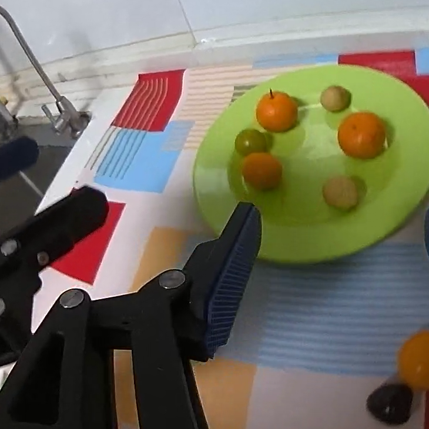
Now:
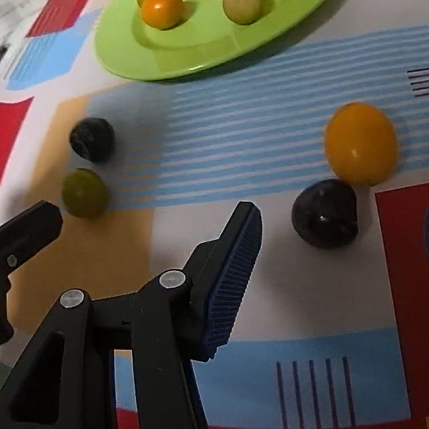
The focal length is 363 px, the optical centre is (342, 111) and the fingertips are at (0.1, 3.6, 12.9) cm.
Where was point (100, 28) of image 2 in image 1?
[194, 156]
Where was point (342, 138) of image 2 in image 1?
[412, 357]
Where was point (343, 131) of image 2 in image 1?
[414, 353]
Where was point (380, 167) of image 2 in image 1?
out of view
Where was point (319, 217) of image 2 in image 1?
[385, 408]
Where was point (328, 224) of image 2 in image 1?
[390, 413]
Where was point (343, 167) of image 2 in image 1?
[408, 377]
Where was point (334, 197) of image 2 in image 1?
[398, 397]
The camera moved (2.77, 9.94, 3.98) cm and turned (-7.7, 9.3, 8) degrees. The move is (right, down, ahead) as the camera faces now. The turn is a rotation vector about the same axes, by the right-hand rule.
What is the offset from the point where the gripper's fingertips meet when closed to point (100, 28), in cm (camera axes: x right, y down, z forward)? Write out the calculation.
In image 1: (194, 156)
Lens distortion: too large to triangulate
Depth ≈ 24.9 cm
Right of the camera ≈ -20.4 cm
Down from the camera ≈ -7.0 cm
From the fingertips = (right, down, depth) - fingertips = (-20.4, -7.0, 24.9) - (0.1, 3.6, 12.9) = (-20.5, -10.6, 12.0) cm
Between the fingers? no
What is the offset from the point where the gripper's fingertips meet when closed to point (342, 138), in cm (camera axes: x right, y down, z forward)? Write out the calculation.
In image 1: (412, 357)
Lens distortion: too large to triangulate
Depth ≈ 14.6 cm
Right of the camera = (x - centre x) · depth / focal length = (342 - 342) · 14.6 / 363 = 0.0 cm
Down from the camera = (y - centre y) · depth / focal length = (138 - 111) · 14.6 / 363 = 1.1 cm
From the fingertips = (right, down, depth) - fingertips = (0.0, 1.1, 14.6) - (0.1, 3.6, 12.9) = (-0.1, -2.5, 1.7) cm
Between the fingers? no
